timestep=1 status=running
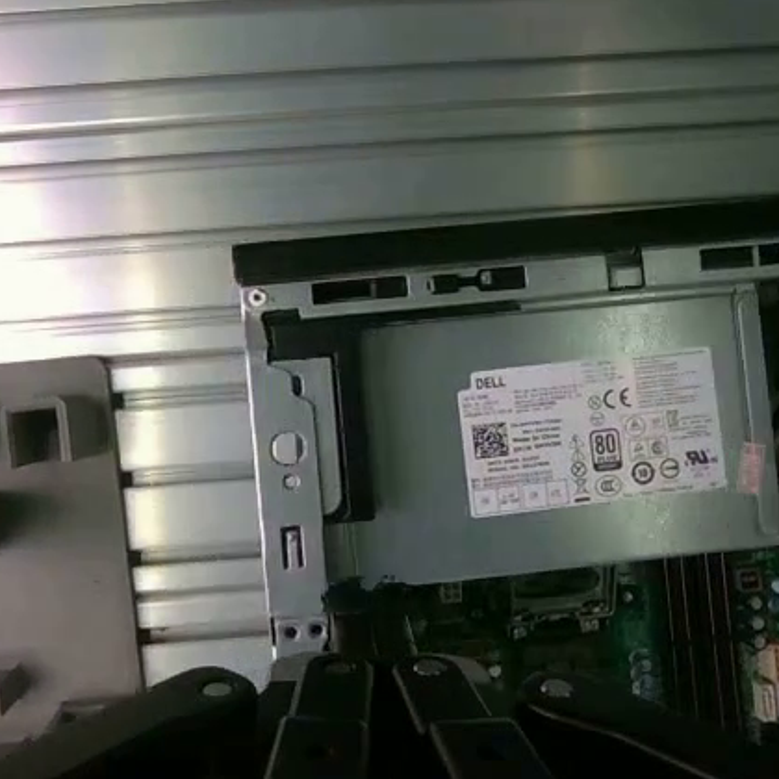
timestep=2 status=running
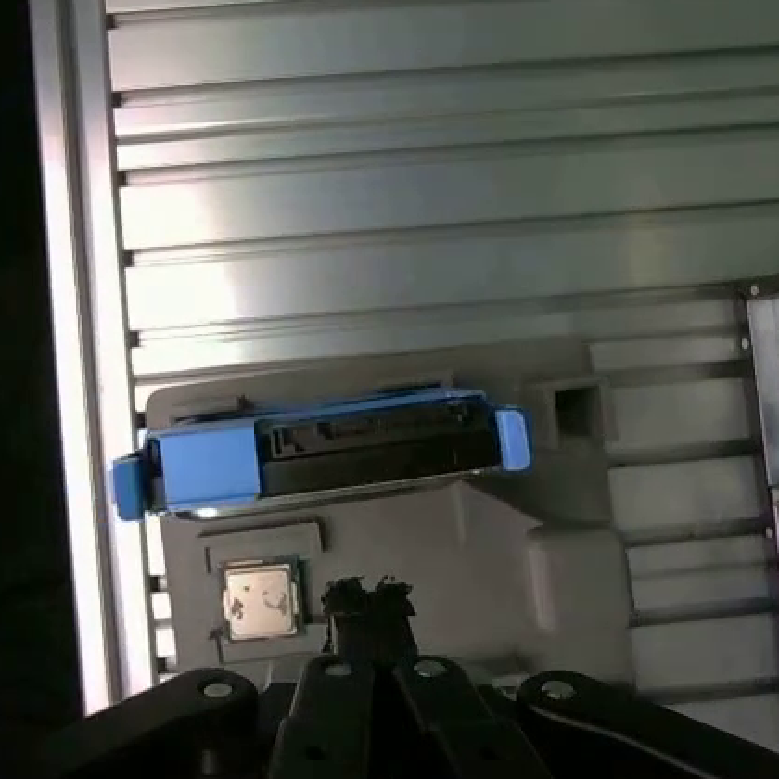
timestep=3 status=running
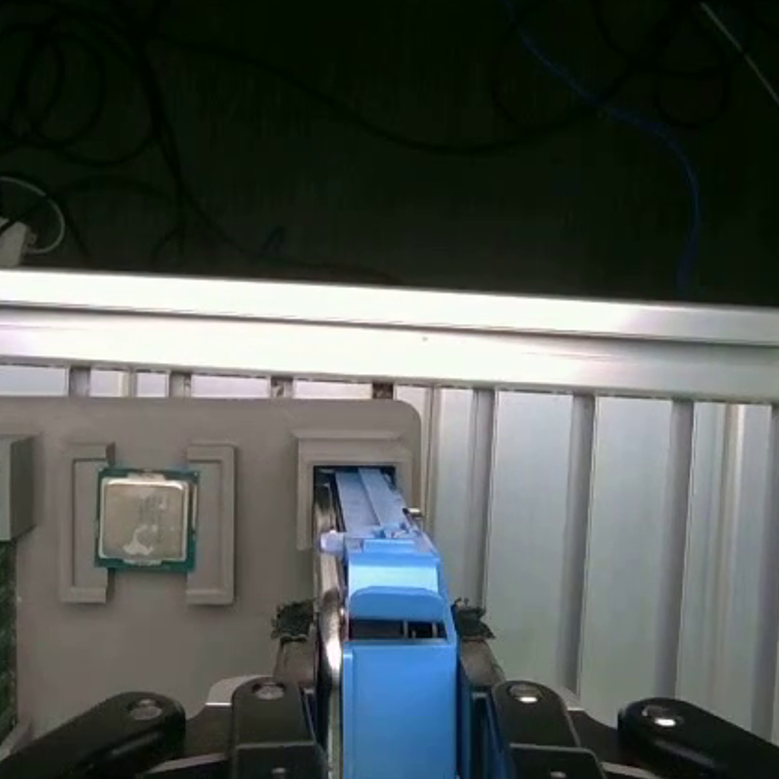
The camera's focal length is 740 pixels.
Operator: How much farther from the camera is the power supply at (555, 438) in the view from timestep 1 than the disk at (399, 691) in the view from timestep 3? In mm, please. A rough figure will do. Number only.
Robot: 86
